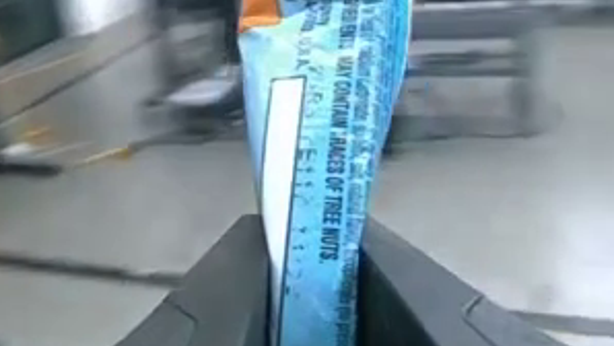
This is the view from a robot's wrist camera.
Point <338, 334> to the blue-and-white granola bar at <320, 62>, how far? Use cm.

3.5 cm

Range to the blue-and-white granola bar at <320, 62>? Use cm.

8.9 cm

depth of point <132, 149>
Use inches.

132.4 in

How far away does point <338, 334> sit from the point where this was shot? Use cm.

8.6 cm

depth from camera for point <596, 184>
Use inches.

106.2 in

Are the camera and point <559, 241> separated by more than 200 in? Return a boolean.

false

